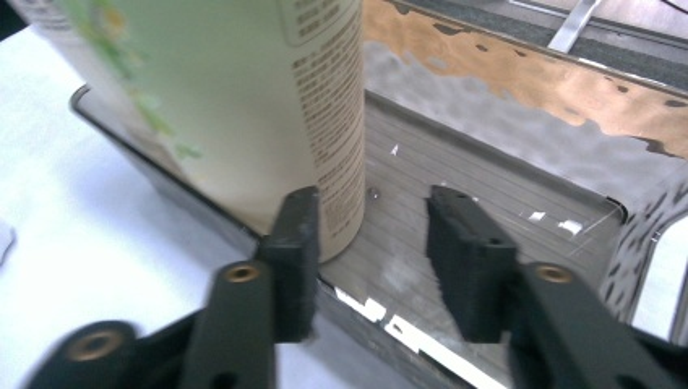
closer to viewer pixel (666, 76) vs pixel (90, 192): pixel (90, 192)
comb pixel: not in this picture
